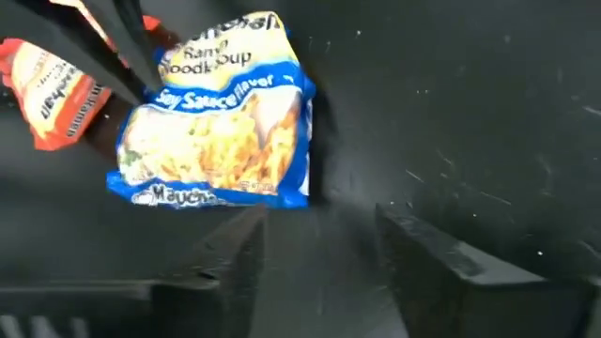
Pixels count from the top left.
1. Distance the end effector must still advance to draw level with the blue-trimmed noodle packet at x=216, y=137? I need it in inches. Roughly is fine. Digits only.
2
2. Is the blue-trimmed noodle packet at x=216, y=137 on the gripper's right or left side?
left
